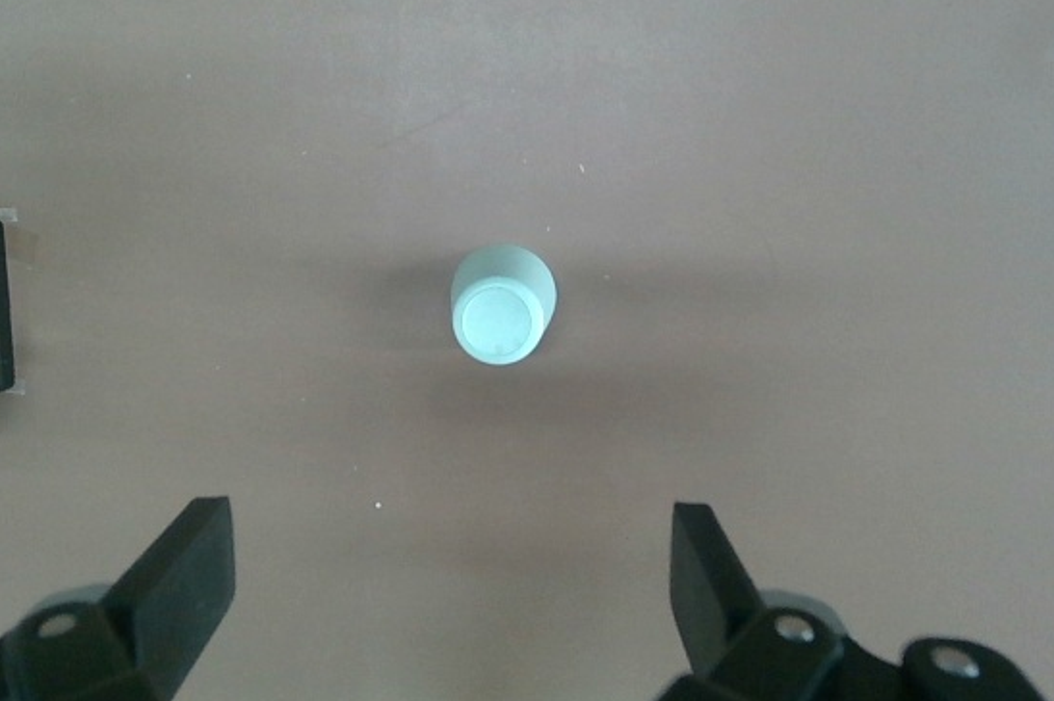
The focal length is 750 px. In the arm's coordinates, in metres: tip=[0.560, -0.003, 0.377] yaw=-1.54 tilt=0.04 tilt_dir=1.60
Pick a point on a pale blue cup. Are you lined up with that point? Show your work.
Pale blue cup: at (501, 295)
Where the gripper would land: (508, 290)
Offset right in the picture ~ -0.004 m
Offset up in the picture ~ -0.004 m
Picture right, in the arm's axes = (cos(yaw), sin(yaw)) = (cos(-1.54), sin(-1.54)) = (0.031, -1.000)
Picture up, in the arm's axes = (-sin(yaw), cos(yaw)) = (1.000, 0.031)
Move = offset right * picture right + offset up * picture up = -0.004 * (0.031, -1.000) + (-0.004) * (1.000, 0.031) = (-0.004, 0.004) m
New position = tip + move = (0.560, -0.003) + (-0.004, 0.004) = (0.556, 0.001) m
Distance to move = sqrt((-0.004)**2 + 0.004**2) = 0.006 m
Lined up (within 0.02 m)? 0.006 < 0.02, so yes
